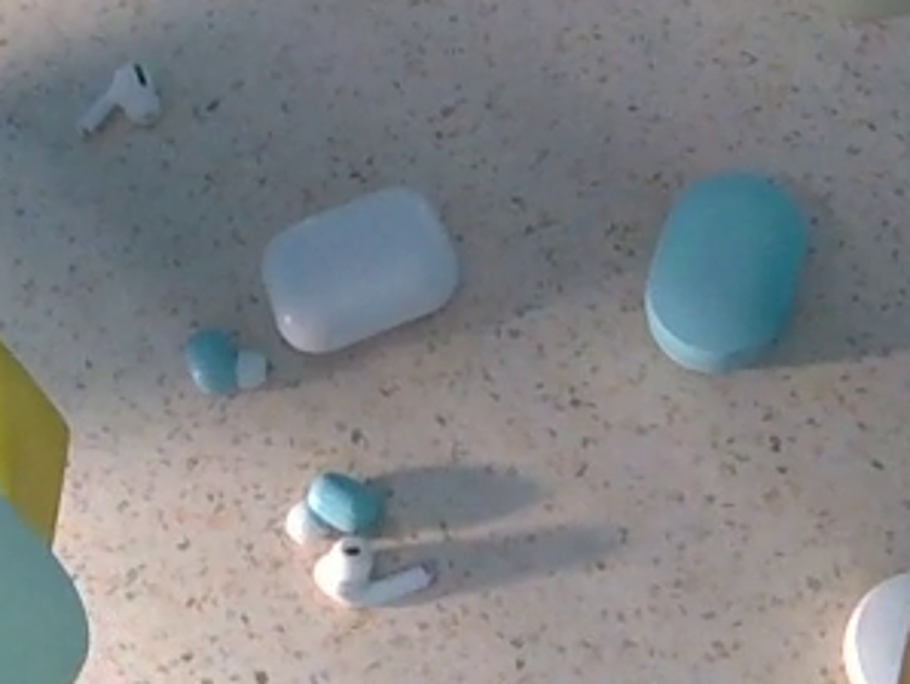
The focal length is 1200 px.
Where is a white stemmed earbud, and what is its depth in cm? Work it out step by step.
Location: (343, 572)
Opposite edges: (317, 559), (405, 595)
Apparent span = sqrt((405 - 317)^2 + (595 - 559)^2) = 95 px
True span ≈ 2.7 cm
Distance = focal length * true span / apparent span = 1200 * 2.7 / 95 = 34.1 cm
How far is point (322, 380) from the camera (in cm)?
37.7
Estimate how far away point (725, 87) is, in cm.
40.3
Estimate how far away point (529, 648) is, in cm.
33.1
